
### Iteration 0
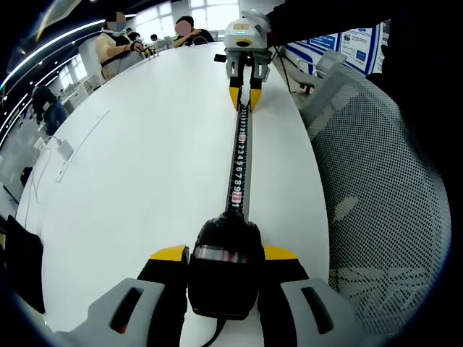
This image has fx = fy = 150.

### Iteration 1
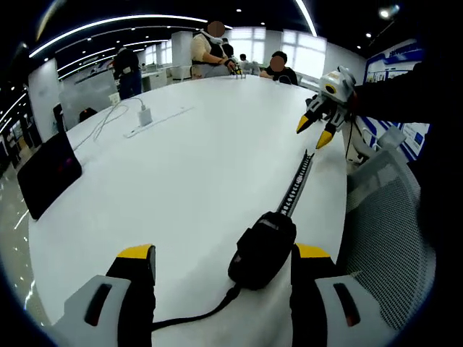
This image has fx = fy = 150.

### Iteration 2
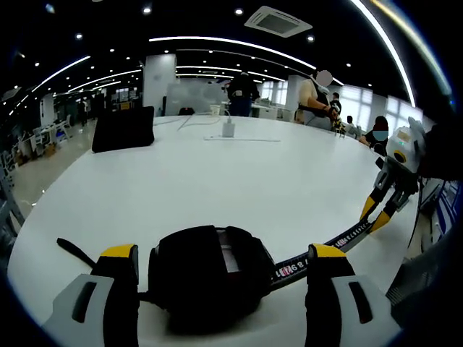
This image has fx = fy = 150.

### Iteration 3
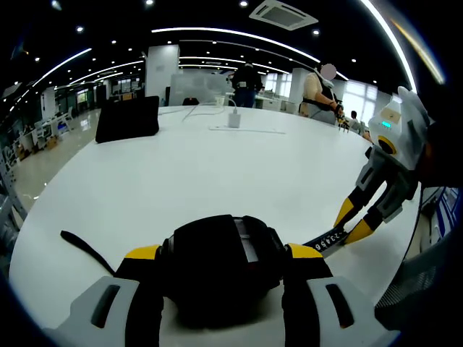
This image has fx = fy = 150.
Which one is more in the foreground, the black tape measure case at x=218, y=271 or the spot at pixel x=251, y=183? black tape measure case at x=218, y=271
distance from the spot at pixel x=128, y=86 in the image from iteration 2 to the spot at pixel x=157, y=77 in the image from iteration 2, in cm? 147.7
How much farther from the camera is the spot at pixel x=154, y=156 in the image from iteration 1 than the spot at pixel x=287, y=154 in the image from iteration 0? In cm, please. 9.4
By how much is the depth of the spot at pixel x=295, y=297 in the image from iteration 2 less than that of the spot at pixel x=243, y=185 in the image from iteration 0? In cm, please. 8.4
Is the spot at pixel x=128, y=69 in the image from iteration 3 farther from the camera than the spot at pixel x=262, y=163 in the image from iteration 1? Yes
